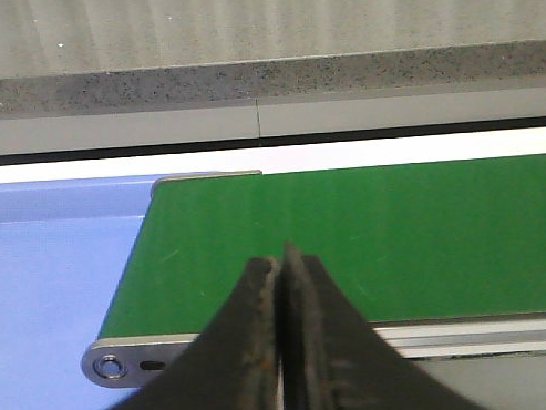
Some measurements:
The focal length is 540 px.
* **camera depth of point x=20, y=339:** 36.1 centimetres
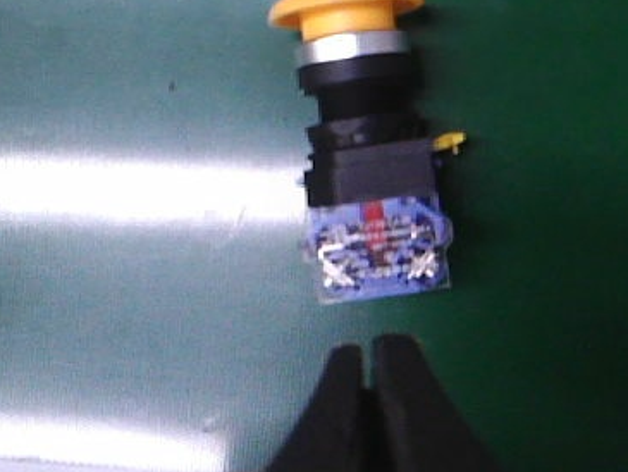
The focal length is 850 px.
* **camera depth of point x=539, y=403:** 22.3 centimetres
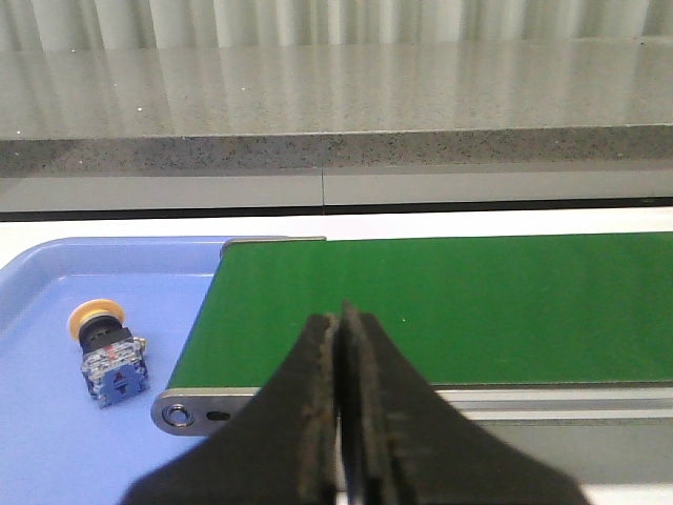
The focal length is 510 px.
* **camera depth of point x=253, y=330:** 29.9 centimetres
